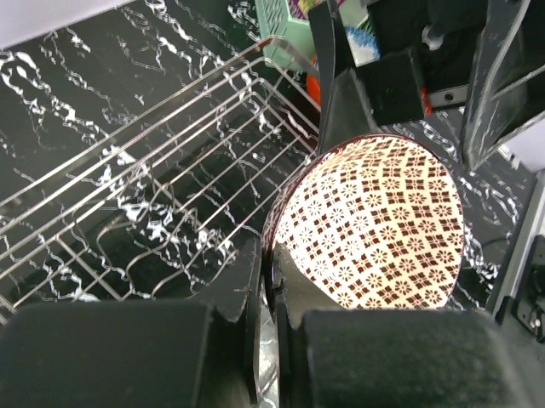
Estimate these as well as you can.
Tell me how far into the scene the spot at 513,114 sits, measured from the camera. I need it in cm. 17.3
Is the spot at 421,220 more in the foreground than the spot at 17,63? (Y/N) Y
Which one is more distant from the lens: the spot at 129,65 or the spot at 330,230? spot at 129,65
How far into the scene is the spot at 208,69, counting from the camera (cm)? 47.6
Find the distance between the spot at 24,132 and the camera. I need it in cm. 35.5
Can you measure the spot at 513,114 to the spot at 129,65 (cm)? 43.0
